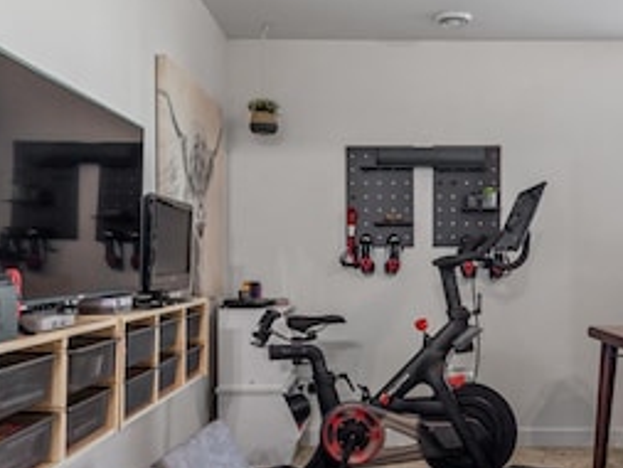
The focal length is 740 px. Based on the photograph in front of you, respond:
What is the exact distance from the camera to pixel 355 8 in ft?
12.7

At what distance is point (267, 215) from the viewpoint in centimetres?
445

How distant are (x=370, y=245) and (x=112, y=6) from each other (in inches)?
85.6

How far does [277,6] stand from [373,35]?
702 mm

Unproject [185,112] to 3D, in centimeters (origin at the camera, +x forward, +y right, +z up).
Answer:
(342, -55, 55)

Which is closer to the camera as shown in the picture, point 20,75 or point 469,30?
point 20,75

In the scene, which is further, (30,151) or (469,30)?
(469,30)

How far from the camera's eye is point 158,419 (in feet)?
9.74

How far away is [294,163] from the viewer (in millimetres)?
4434

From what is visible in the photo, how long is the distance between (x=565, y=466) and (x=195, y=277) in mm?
2155

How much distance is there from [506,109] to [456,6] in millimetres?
818

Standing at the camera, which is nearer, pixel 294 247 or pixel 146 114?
pixel 146 114

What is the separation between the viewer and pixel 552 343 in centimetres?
427

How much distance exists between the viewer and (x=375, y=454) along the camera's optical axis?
3334 mm

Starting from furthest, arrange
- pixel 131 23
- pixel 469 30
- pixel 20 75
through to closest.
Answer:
pixel 469 30 → pixel 131 23 → pixel 20 75

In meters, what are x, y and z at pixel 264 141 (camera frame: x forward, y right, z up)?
(4.46, -0.26, 0.55)

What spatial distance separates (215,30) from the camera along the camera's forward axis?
4.17m

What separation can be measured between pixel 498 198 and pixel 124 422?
296 centimetres

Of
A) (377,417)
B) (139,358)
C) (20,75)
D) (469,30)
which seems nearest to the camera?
(20,75)

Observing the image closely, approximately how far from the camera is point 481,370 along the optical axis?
169 inches

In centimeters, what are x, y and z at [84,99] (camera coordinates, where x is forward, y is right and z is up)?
(188, -54, 33)

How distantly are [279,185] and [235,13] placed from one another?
39.5 inches

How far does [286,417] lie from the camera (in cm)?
370
